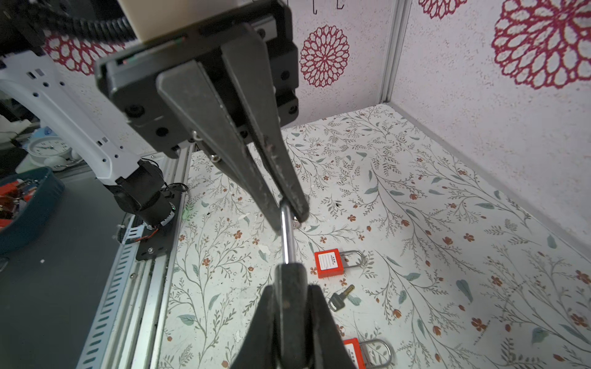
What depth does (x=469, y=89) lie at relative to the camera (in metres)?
0.509

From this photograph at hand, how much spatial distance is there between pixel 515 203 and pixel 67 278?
93.5cm

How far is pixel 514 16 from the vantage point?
40.0 centimetres

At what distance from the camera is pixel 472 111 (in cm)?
51.4

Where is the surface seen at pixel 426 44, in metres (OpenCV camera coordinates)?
(0.383, -0.363, 0.596)

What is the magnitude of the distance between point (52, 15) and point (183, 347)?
0.395 metres

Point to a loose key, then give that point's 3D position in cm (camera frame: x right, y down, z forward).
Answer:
(340, 297), at (7.8, 18.5, 34.5)

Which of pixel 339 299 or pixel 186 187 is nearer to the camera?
pixel 339 299

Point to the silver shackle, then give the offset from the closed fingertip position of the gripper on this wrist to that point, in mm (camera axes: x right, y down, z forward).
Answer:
(286, 236), offset (-2, -28, -10)

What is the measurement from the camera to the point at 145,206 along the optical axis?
1.441 ft

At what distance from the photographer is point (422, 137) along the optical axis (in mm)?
600

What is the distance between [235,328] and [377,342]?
0.716 feet

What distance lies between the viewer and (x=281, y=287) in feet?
0.268

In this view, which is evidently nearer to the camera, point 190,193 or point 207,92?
point 207,92

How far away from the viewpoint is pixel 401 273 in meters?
0.360

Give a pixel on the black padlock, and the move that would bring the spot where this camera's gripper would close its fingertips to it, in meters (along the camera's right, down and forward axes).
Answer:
(291, 307), offset (0.000, -0.004, -0.015)

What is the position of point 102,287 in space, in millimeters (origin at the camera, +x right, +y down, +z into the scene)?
(-376, 200, 406)

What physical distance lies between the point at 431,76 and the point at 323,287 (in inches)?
24.65

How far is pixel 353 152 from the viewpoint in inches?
23.25

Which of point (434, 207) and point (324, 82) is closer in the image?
point (434, 207)
